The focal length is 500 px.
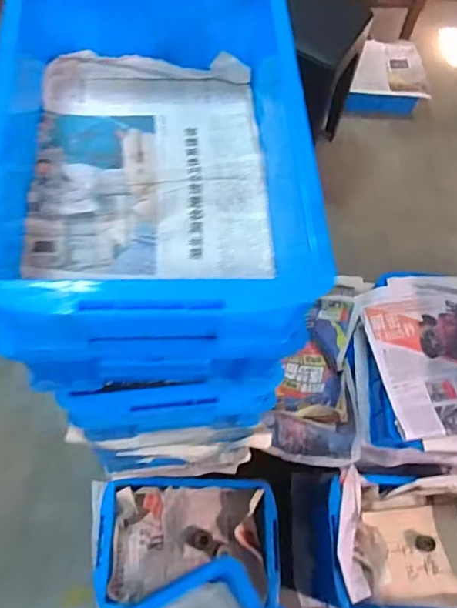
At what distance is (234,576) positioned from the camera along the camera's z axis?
1.668 ft

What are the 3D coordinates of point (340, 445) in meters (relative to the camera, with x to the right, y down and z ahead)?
(0.215, 0.276, 0.992)

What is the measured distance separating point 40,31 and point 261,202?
0.262 m

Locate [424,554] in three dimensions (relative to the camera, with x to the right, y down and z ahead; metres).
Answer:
(0.381, 0.490, 1.011)

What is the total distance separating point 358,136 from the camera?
181.1 centimetres

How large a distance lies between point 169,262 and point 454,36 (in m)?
2.195

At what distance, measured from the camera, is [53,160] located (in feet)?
1.506

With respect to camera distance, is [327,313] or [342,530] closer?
[342,530]

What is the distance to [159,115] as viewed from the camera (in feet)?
1.651

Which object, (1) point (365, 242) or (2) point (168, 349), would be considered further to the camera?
(1) point (365, 242)

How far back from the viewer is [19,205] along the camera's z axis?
401 mm

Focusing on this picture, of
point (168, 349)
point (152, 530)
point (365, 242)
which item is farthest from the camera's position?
point (365, 242)

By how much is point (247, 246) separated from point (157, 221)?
8.4cm

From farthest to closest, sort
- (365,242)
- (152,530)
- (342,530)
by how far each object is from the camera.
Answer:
(365,242) > (152,530) > (342,530)

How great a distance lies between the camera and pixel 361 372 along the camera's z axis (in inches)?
41.77

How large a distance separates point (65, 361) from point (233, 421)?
12.94 inches

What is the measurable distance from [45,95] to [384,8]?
1943mm

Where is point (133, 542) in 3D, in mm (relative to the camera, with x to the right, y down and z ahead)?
(-201, 502, 1052)

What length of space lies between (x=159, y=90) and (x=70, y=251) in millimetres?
209

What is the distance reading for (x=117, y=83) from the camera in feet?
1.677

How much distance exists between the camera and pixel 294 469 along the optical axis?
1.145m

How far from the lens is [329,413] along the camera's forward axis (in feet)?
3.393
